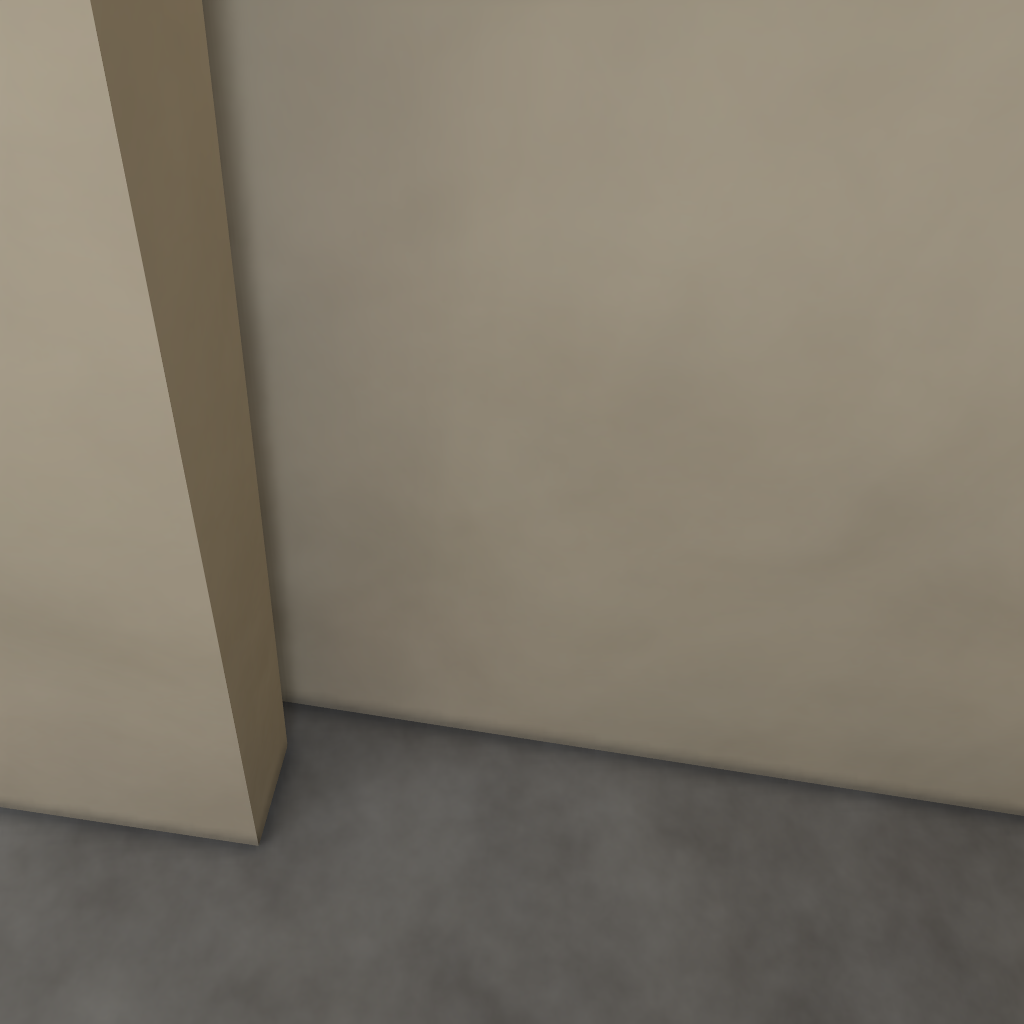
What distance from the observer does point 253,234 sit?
803mm

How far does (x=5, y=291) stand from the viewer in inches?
23.48

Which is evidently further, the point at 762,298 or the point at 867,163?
the point at 762,298

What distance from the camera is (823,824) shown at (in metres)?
1.391

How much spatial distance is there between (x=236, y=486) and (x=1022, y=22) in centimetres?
71.0

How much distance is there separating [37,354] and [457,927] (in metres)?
0.920

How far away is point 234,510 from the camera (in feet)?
2.850

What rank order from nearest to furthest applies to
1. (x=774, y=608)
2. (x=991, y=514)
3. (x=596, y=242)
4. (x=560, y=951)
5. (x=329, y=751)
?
(x=596, y=242) < (x=991, y=514) < (x=774, y=608) < (x=560, y=951) < (x=329, y=751)

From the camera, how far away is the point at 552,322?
84.0cm

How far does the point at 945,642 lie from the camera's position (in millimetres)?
1134

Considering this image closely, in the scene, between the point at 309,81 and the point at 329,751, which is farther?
the point at 329,751

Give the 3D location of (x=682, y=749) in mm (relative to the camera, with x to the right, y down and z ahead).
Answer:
(256, 356, 1396)

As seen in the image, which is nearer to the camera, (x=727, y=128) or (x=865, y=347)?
(x=727, y=128)

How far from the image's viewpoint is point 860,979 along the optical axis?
4.105 ft

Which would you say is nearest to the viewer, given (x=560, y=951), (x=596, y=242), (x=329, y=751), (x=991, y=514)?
(x=596, y=242)

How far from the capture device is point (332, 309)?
0.854 meters

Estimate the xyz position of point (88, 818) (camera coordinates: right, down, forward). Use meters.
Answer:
(-0.570, 0.413, 1.254)

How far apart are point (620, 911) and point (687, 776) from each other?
0.772 ft

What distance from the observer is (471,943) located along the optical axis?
1.218 meters

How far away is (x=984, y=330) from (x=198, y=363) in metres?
0.651

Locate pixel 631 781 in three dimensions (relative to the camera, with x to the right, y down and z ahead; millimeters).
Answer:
(179, 404, 1397)

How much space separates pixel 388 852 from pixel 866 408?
85.9 cm

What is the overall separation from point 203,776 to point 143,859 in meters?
0.221
